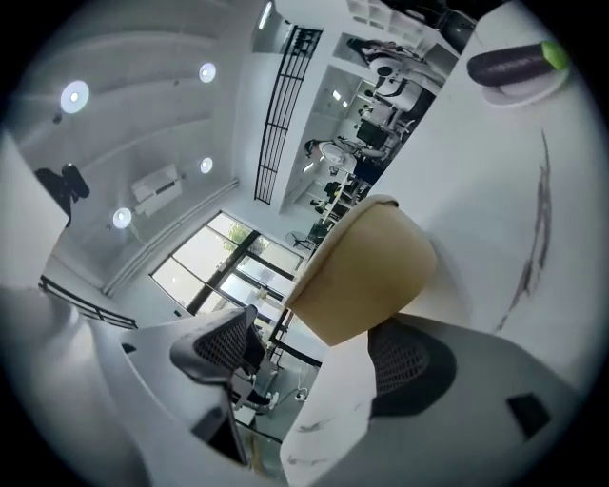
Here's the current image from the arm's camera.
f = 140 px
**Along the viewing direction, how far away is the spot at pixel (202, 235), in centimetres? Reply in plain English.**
From the viewpoint of this photo, the spot at pixel (202, 235) is 434.5 cm away.

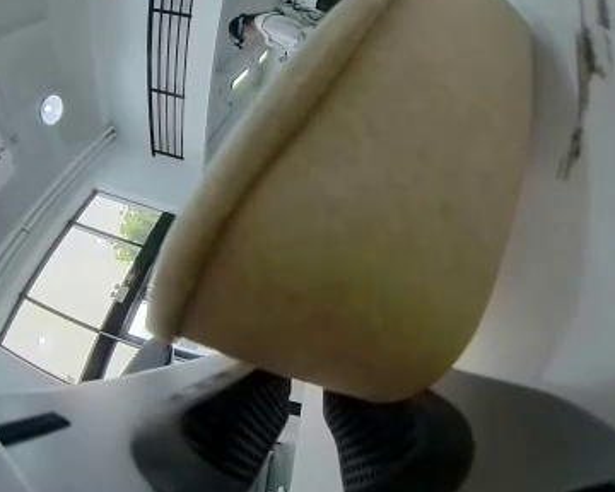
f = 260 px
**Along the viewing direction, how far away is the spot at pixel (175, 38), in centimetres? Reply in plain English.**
From the viewpoint of this photo, the spot at pixel (175, 38) is 310.5 cm away.

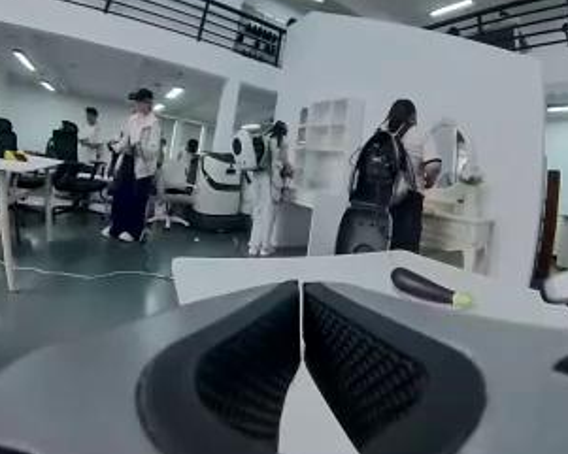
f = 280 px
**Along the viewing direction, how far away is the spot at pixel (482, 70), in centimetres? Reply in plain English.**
From the viewpoint of this photo, the spot at pixel (482, 70) is 181.3 cm away.

